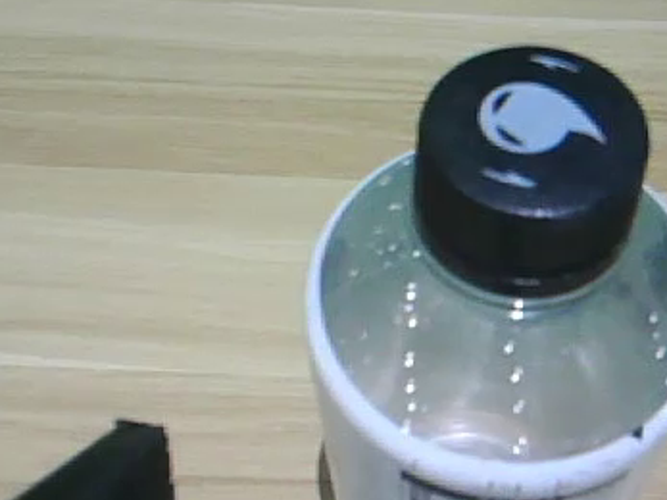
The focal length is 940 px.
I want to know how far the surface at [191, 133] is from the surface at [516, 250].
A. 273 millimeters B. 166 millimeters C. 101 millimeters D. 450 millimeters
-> A
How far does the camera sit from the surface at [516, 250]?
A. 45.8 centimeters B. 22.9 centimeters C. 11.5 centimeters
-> C
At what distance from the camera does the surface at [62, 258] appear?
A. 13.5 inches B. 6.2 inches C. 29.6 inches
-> A
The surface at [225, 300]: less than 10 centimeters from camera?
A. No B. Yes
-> A
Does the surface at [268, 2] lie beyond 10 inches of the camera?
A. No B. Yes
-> B
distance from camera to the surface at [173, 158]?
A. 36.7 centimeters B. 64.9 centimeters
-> A
